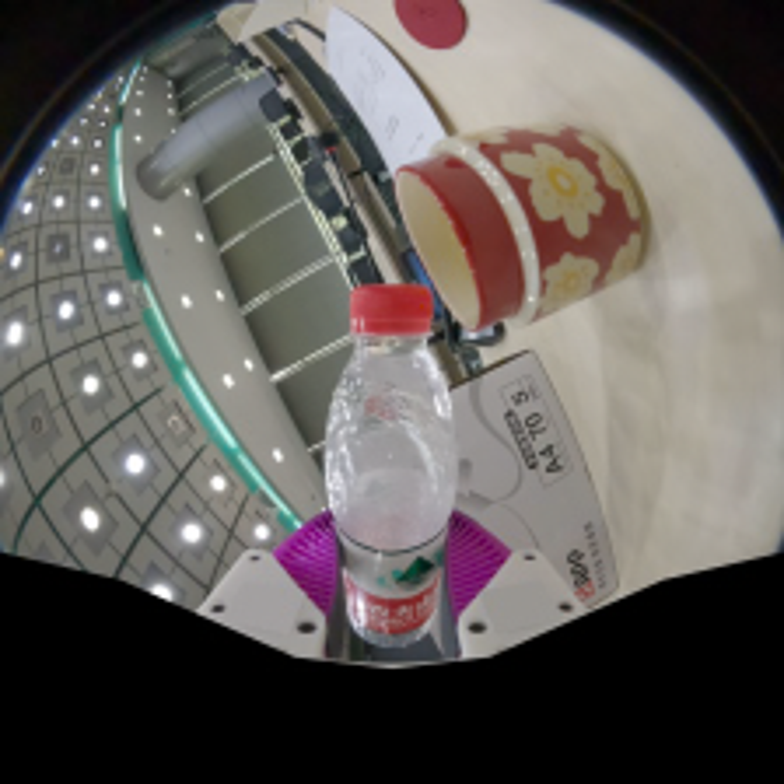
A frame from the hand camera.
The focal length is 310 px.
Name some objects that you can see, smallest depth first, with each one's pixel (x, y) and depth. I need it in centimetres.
1. red floral cup: [526, 225], 7.6 cm
2. white paper package: [523, 474], 26.1 cm

